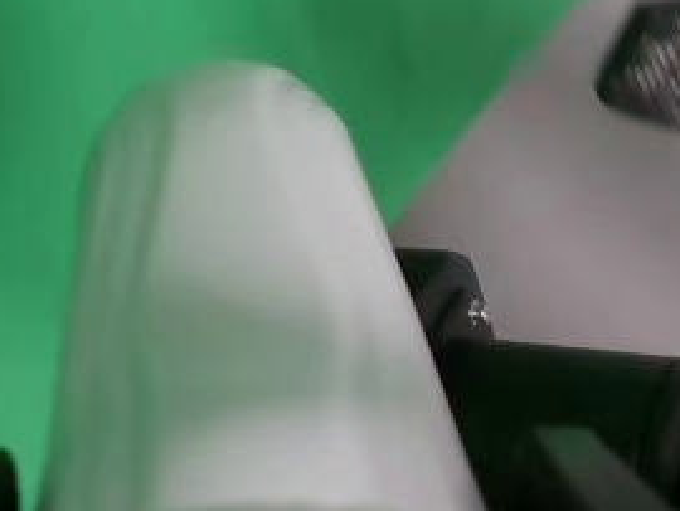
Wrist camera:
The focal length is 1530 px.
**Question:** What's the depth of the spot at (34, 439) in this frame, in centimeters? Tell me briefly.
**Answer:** Maybe 42.7 cm.

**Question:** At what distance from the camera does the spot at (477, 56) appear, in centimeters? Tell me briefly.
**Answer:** About 62.3 cm from the camera.

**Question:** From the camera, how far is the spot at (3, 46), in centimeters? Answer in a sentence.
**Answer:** That's 40.4 cm.

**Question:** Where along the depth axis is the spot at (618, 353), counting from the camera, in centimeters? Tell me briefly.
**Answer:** 52.4 cm from the camera.

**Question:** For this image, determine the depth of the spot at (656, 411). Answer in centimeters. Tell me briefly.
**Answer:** Depth: 48.9 cm.

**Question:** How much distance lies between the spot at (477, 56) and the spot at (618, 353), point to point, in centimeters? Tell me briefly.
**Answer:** Close to 15.4 cm.

